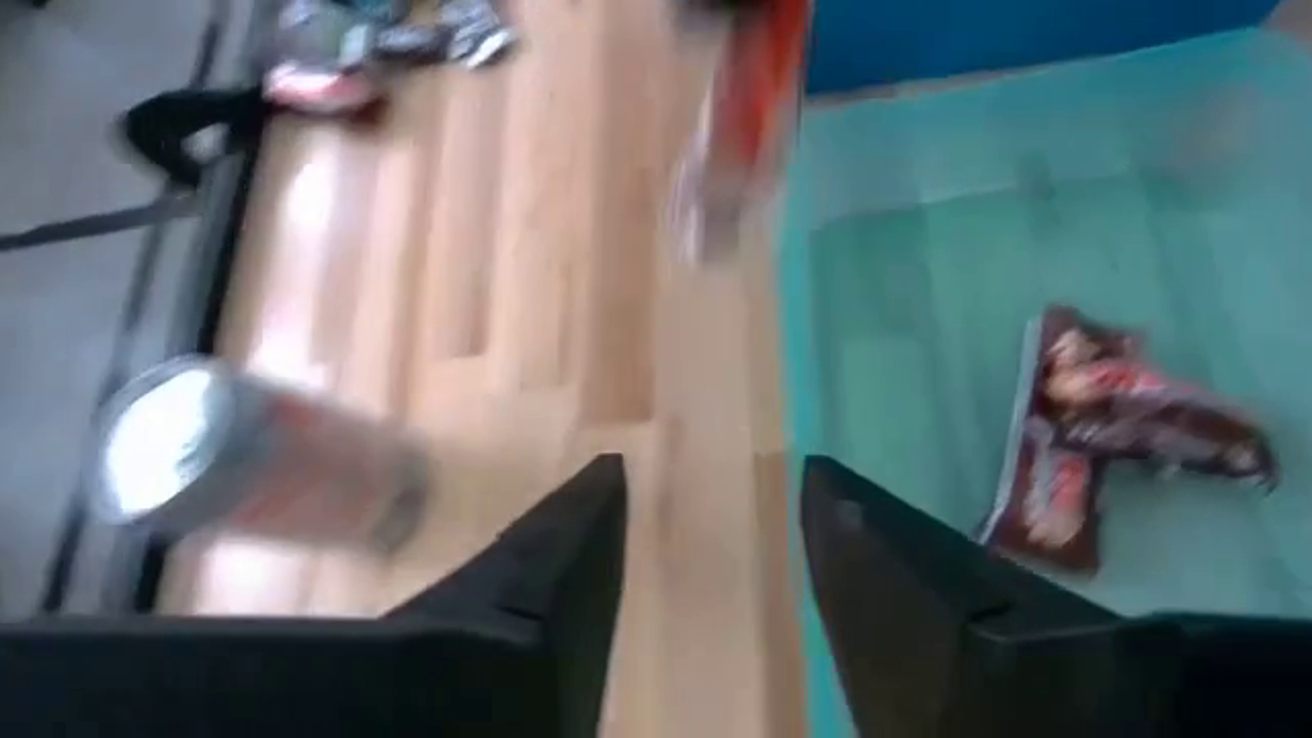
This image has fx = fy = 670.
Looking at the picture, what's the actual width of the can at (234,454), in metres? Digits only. 0.059
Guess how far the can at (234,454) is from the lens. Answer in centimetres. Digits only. 22.7
